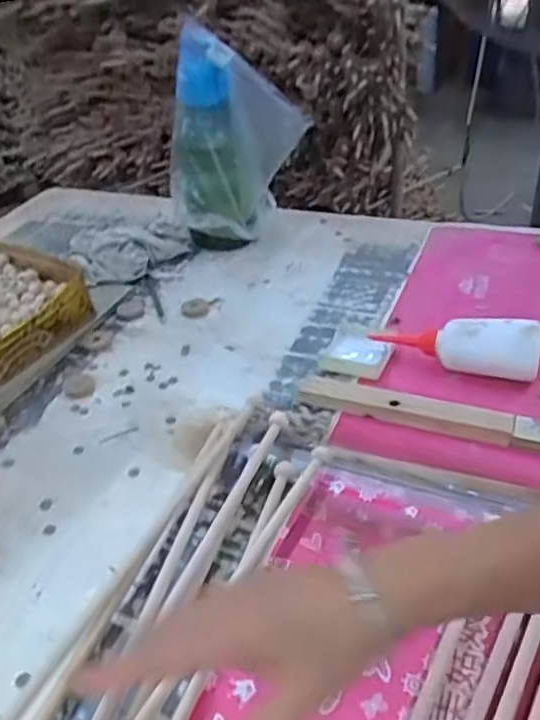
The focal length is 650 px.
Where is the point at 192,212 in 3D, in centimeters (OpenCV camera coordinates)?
(-11.1, -21.1, 93.7)

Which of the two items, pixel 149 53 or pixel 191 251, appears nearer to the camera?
pixel 191 251

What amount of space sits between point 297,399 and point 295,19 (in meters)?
1.163

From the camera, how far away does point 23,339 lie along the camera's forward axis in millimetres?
733

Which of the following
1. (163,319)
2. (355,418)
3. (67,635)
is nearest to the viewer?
(67,635)

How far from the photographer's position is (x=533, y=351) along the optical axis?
25.85 inches

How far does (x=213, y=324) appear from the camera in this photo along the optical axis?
820 millimetres

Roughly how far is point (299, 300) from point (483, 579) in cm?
57.1

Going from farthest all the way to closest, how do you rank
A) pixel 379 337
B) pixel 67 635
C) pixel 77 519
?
1. pixel 379 337
2. pixel 77 519
3. pixel 67 635

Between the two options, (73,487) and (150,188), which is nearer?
(73,487)

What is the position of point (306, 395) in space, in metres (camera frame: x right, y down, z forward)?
(0.038, 0.037, 0.681)

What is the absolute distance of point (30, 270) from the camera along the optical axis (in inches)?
34.57

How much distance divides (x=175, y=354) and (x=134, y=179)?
960 millimetres

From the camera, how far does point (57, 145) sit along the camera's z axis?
1.602 meters

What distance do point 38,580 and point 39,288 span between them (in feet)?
1.406

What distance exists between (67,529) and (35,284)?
0.390 m

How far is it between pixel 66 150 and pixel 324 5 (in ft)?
2.242

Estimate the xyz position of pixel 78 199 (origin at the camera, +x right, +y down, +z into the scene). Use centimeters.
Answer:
(-33.9, -28.4, 115.3)

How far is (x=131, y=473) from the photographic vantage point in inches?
24.23

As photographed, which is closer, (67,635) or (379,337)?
(67,635)

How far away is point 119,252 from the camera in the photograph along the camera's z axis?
91.8cm

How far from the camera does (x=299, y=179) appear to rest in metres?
1.489

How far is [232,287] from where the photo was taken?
0.878 m
